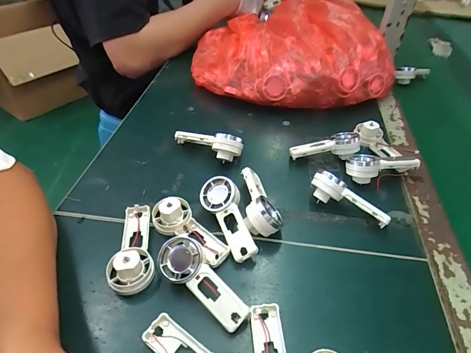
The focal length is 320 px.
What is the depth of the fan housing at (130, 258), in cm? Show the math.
Opposite edges: (129, 207), (129, 295)
Actual size ≈ 8.5 cm
Size in pixels = 295 - 207 = 88 px
Depth = focal length × actual size / size in pixels = 320 × 8.5 / 88 = 30.9 cm
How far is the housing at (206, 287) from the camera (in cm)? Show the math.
Opposite edges: (164, 243), (243, 321)
Actual size ≈ 9.8 cm
Size in pixels = √((243 - 164)² + (321 - 243)²) = 111 px
Depth = focal length × actual size / size in pixels = 320 × 9.8 / 111 = 28.3 cm
